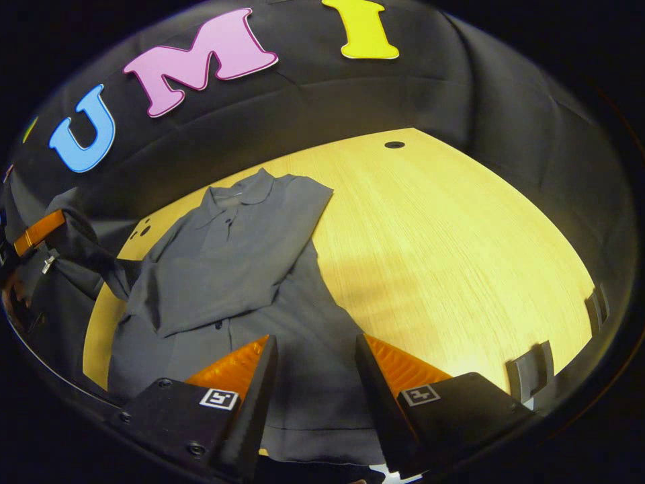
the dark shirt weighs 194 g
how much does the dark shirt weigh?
194 g
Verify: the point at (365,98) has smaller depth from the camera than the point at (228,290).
nope
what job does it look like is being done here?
folding a shirt
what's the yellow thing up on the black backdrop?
a letter i
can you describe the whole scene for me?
a dark grey collared shirt is laid out on a light wood table, with one sleeve folded across its front. black gripper jaws with orange parts reach in from the bottom, and another orange and black gripper seems to be at the left edge. behind the table is a black cloth backdrop with big colorful letters on it.
